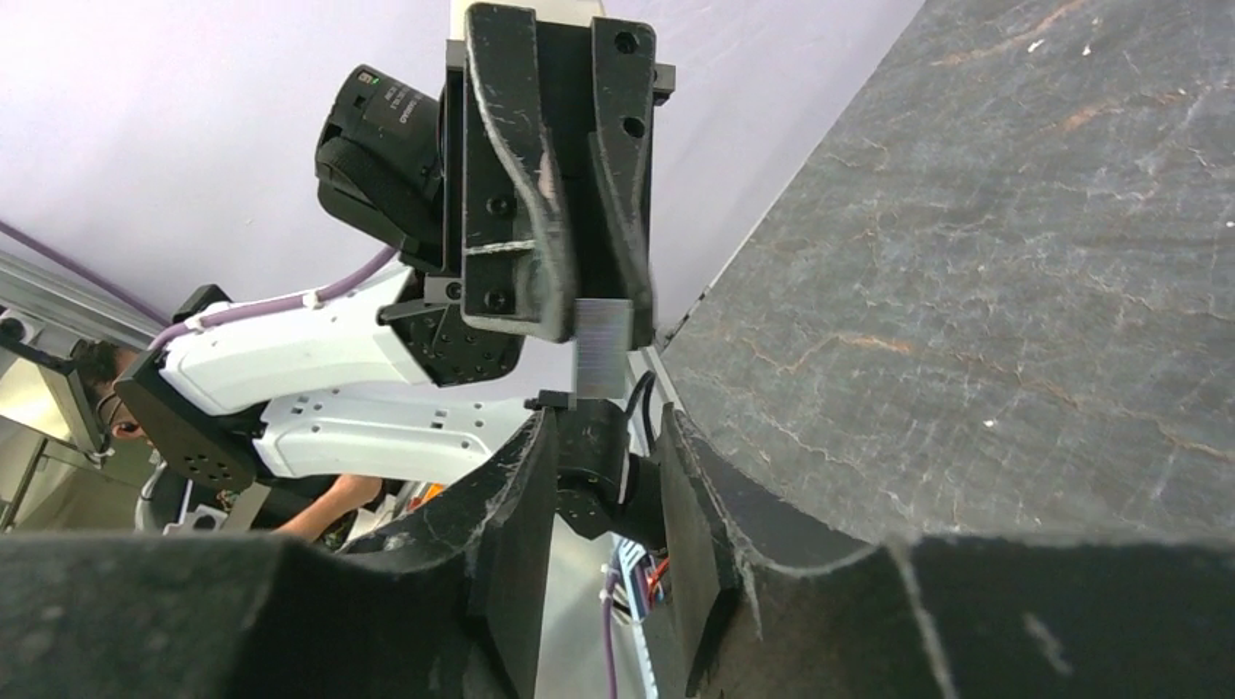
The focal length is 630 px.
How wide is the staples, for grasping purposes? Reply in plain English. Around 0.5 inches across.
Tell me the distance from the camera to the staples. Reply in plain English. Estimated at 5.7 inches.
